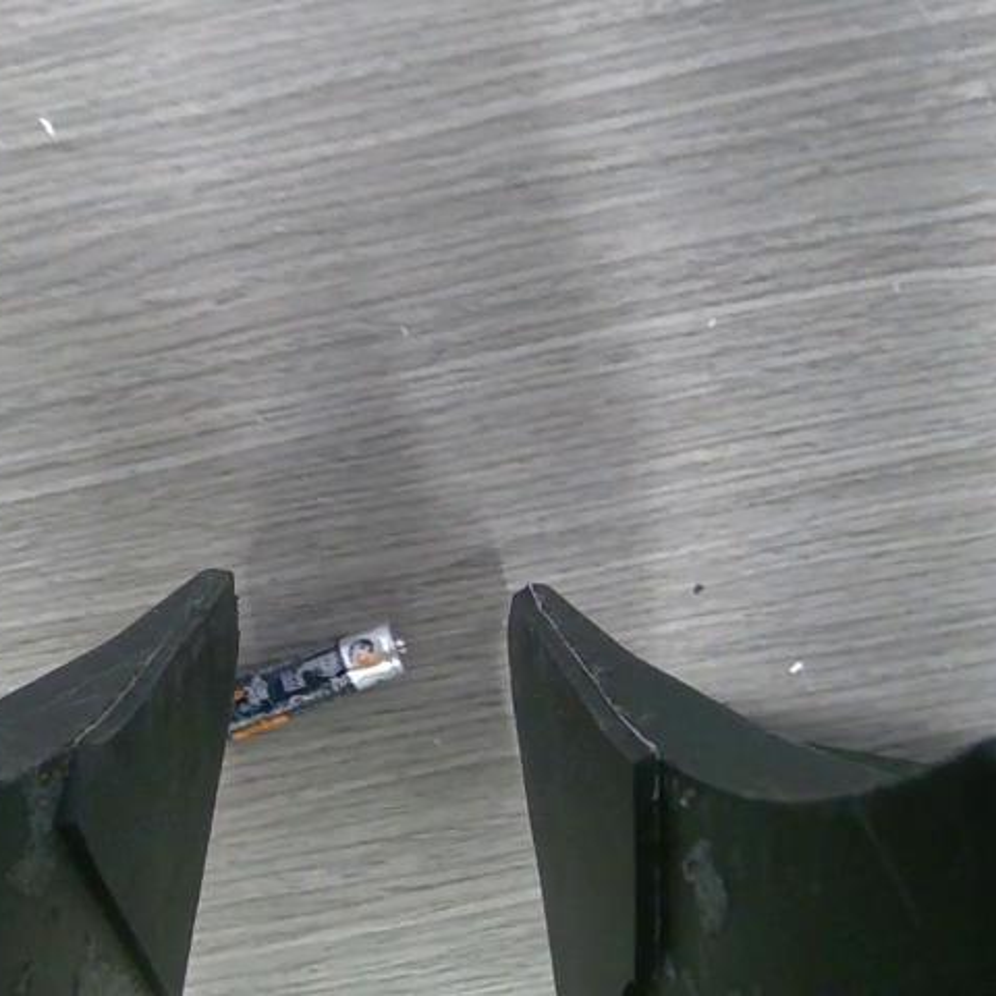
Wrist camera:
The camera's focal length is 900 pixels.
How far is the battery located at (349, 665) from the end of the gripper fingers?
Roughly 0.5 inches.
